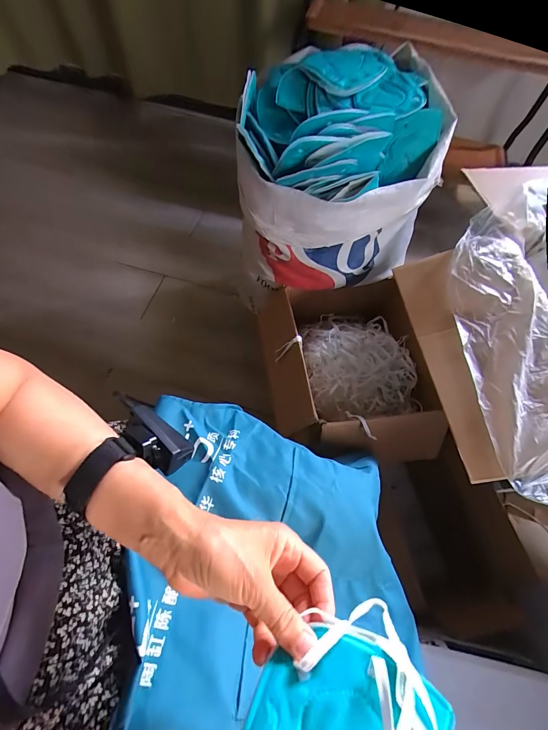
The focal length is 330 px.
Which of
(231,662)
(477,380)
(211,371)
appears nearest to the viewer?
(231,662)

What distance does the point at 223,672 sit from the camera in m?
0.34

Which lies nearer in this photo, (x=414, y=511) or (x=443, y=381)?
(x=443, y=381)

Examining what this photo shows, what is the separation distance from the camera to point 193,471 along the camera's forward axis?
408 mm

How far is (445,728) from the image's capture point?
0.21m

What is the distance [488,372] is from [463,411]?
0.07 metres

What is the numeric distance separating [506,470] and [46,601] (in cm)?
53.0

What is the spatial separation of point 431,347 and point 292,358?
28.2 cm

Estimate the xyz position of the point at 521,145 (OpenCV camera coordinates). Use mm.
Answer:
(1028, -913, 1386)

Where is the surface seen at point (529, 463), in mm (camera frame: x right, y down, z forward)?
(332, 128, 434)

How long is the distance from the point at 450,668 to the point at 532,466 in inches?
12.49

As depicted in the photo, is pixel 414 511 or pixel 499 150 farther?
pixel 499 150

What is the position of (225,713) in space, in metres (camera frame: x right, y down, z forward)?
(-0.046, 0.330, 0.316)

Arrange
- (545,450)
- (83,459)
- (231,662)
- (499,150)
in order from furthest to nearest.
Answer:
(499,150)
(545,450)
(231,662)
(83,459)

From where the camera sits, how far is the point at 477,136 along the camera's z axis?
4.440 feet

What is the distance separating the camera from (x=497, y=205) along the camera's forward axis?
0.61 m

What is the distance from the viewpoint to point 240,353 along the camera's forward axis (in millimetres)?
1047

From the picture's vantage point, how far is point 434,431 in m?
0.66

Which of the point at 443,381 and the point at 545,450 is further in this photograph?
the point at 443,381

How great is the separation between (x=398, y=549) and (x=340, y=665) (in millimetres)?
716

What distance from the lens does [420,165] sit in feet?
1.95

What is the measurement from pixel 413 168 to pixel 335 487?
22.08 inches

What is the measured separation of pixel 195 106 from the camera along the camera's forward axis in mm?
1509
